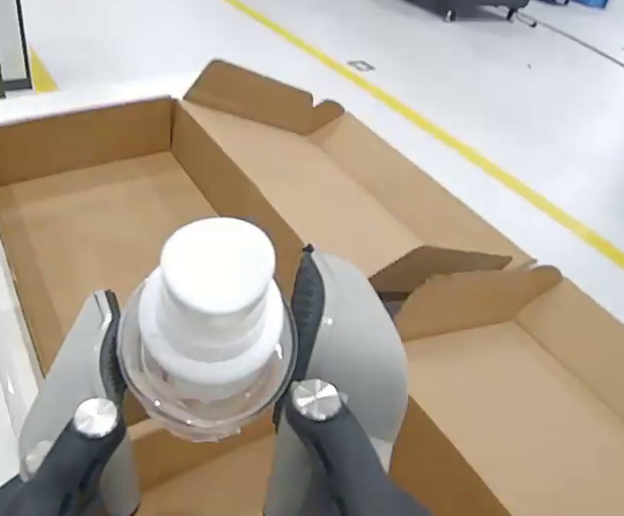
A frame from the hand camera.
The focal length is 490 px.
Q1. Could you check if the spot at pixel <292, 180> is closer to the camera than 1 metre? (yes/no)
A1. yes

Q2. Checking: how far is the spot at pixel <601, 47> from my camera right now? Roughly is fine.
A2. Somewhere near 3.5 metres.

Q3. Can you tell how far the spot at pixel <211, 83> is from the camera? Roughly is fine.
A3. Maybe 0.5 metres.

